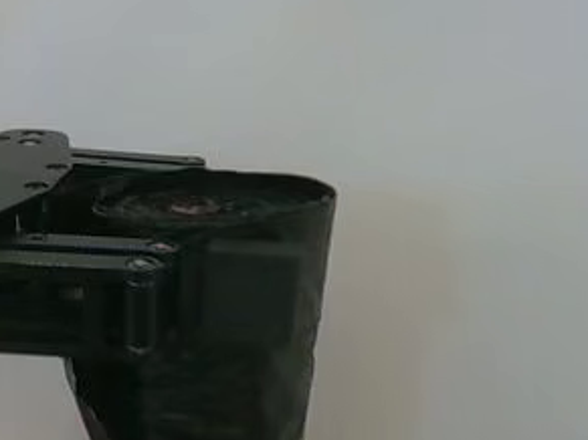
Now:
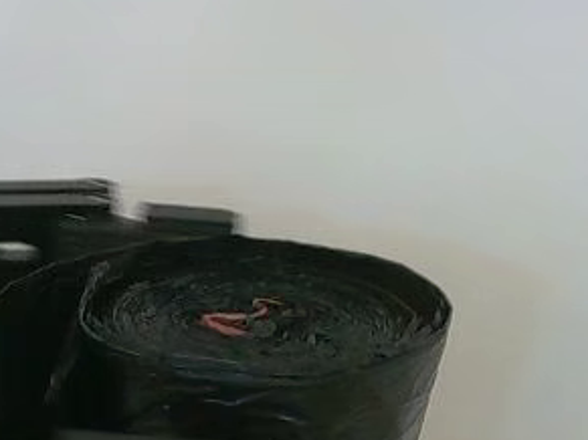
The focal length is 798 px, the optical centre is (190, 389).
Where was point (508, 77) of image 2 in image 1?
[499, 59]
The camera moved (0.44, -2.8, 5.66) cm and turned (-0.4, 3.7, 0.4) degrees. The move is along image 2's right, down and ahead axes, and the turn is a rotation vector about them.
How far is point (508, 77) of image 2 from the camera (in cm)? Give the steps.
In image 1: (499, 59)
Lens distortion: small
Corrected for the turn = (499, 59) rotated by (0.4, -3.7, -0.4) degrees = (440, 58)
Shift in x = 440 - 508 = -68 px
Pixels from centre = 440 - 190 = 250 px
Depth = (focal length · move right - pixels from centre · move ahead) / shift = (798 · 0.44 - 250 · 5.66) / (-68) = (351.12 - 1415) / (-68) = -1063.88 / (-68) = 15.6 cm
